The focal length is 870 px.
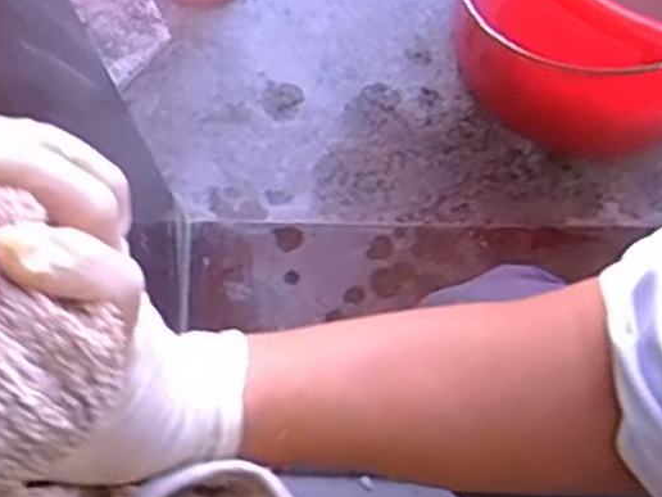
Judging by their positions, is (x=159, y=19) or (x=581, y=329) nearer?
(x=581, y=329)

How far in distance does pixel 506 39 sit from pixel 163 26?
0.378 meters

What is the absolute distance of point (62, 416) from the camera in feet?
0.722

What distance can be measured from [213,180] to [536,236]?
30.1 centimetres

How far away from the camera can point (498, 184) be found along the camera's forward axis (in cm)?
83.1

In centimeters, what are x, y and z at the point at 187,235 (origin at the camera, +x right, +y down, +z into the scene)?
(-13.0, -1.3, 77.7)

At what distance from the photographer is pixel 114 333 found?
0.237 metres

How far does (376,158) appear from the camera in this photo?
0.836 m

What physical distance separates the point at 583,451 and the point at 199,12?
2.075 ft

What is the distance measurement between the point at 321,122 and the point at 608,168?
274 millimetres

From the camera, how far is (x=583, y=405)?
0.355 metres

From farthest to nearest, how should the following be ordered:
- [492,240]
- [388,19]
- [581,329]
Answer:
[388,19] > [492,240] > [581,329]

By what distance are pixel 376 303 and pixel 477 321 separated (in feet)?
1.306

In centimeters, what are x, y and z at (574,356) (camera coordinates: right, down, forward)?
(9.5, 4.2, 35.6)

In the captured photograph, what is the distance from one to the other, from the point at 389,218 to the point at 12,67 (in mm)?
543

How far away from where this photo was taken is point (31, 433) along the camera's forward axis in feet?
0.699

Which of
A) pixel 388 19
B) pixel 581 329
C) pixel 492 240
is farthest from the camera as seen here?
pixel 388 19

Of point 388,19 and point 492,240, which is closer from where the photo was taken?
point 492,240

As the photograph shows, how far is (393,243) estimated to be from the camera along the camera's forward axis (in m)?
0.783

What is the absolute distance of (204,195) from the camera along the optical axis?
2.687 feet

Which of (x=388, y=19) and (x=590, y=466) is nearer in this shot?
(x=590, y=466)

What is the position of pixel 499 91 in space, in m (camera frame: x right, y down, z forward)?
(0.164, -0.155, 0.856)

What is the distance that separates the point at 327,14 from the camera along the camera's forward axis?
86.7 cm
